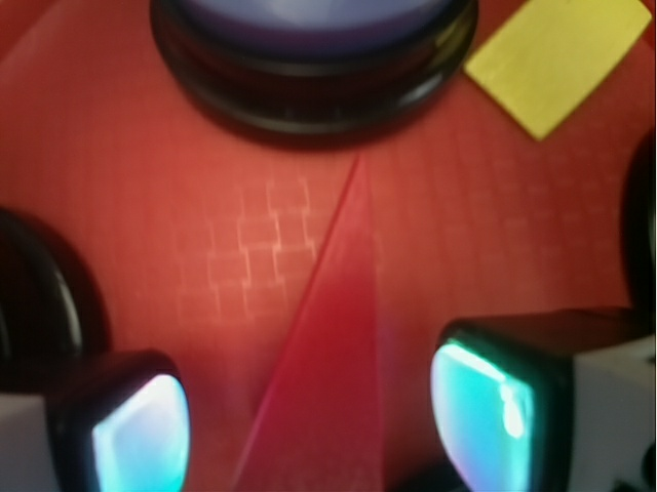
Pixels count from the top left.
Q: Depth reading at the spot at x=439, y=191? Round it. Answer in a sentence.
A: The image puts the spot at x=439, y=191 at a depth of 9 centimetres.
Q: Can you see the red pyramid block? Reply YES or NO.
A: YES
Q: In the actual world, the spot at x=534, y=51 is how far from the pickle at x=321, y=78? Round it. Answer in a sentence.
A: I can't see the pickle here.
